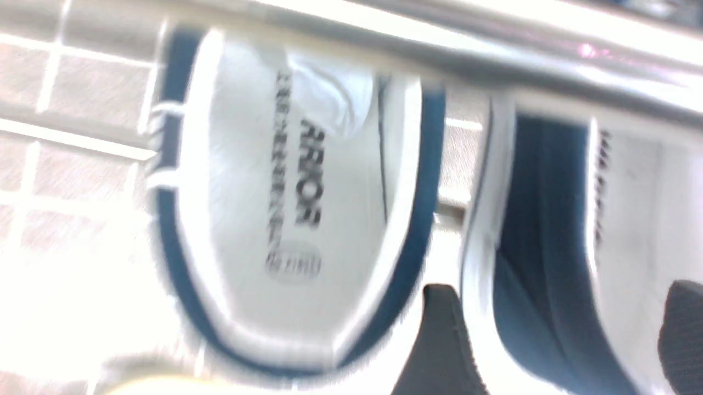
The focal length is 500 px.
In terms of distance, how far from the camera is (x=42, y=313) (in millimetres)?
237

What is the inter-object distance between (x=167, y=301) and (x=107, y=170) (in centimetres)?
7.1

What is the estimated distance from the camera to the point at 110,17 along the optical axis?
9.92 inches

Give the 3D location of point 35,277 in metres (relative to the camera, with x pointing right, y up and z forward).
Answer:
(-0.155, -0.034, 0.238)

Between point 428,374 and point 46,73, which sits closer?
point 428,374

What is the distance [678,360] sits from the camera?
101 mm

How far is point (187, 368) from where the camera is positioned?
0.24 metres

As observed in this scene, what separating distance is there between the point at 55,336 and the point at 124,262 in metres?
0.05

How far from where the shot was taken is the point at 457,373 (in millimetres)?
85

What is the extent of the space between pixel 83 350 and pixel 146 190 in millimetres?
81

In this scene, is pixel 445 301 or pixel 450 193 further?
pixel 450 193

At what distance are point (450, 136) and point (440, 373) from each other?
19.6 cm

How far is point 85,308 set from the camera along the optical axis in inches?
9.41

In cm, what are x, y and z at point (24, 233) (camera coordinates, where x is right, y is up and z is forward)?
(-16.1, -1.3, 23.9)

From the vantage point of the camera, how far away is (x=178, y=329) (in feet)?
0.80

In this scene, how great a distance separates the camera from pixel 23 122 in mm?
243

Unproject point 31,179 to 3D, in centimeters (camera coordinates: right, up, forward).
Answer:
(-16.0, 1.3, 24.1)

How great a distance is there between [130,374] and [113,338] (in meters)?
0.02

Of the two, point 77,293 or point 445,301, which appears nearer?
point 445,301

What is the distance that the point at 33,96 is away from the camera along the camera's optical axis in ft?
0.80

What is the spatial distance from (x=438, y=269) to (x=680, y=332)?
6.40 inches
